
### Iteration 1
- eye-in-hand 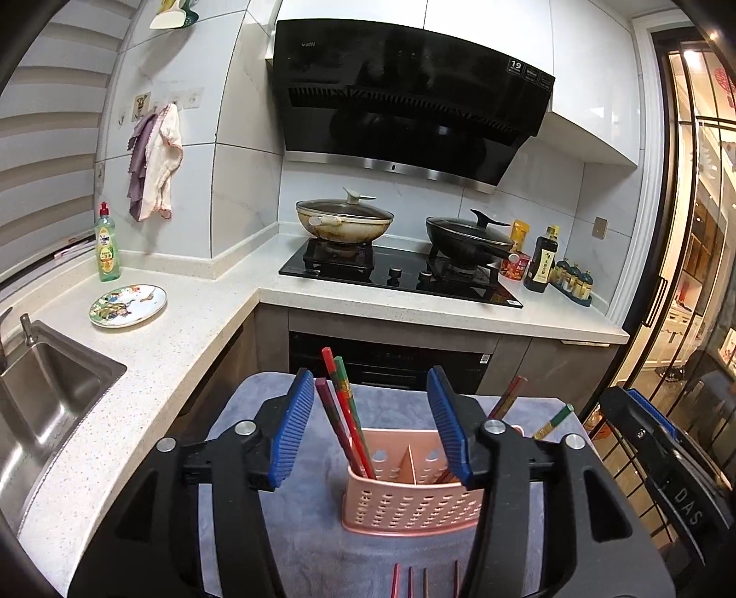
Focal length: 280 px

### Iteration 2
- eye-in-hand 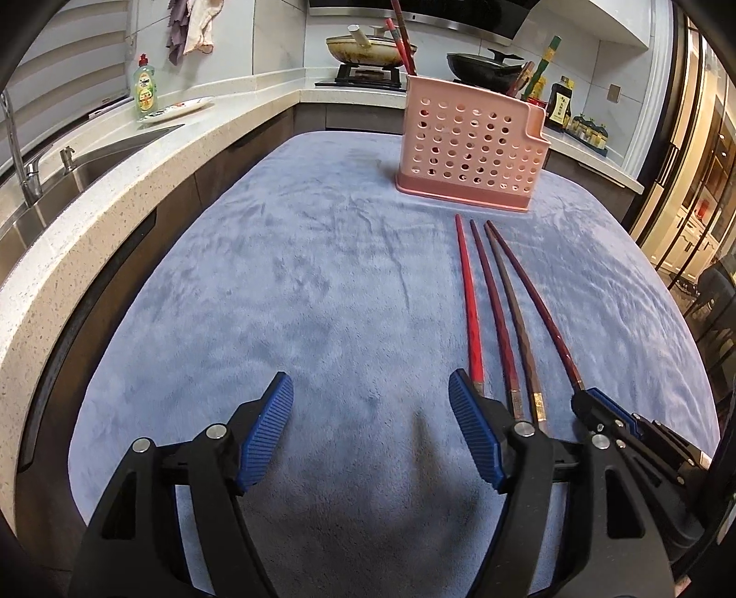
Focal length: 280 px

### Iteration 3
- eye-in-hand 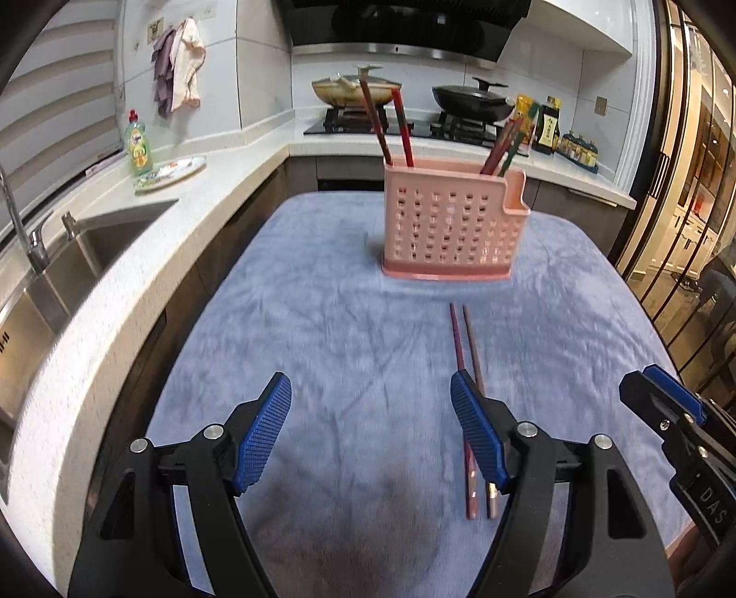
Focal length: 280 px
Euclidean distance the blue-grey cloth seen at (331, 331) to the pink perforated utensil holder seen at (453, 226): 0.183 meters
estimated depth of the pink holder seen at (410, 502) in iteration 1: 0.211 meters
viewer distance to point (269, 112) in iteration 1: 0.786 meters
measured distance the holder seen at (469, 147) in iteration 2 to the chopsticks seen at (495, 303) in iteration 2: 0.188 meters
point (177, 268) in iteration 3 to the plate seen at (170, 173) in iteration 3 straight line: 0.431 meters
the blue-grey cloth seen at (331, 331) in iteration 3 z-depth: 0.299 meters
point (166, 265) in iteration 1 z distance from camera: 0.643 meters
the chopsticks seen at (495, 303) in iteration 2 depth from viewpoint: 0.207 meters
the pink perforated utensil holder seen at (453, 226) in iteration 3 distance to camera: 0.312 meters
